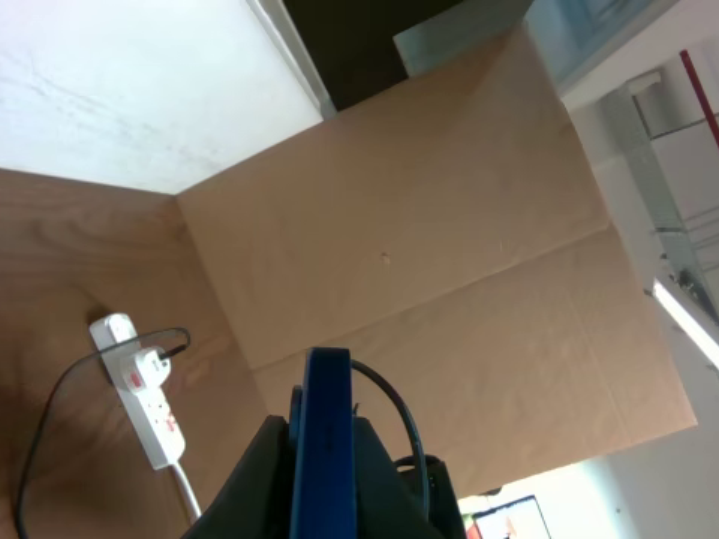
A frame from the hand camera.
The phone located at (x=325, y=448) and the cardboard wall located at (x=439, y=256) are 89.7 cm apart.
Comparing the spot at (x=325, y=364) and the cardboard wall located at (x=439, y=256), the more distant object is the cardboard wall located at (x=439, y=256).
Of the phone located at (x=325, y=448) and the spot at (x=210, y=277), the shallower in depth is the phone located at (x=325, y=448).
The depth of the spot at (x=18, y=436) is 43.1 cm.
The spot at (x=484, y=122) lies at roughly 91.2 cm from the camera.
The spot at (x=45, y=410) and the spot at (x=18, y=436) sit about 4.3 cm from each other.
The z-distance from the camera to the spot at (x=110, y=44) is 41.3 cm.
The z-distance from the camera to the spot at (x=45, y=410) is 47.2 cm.
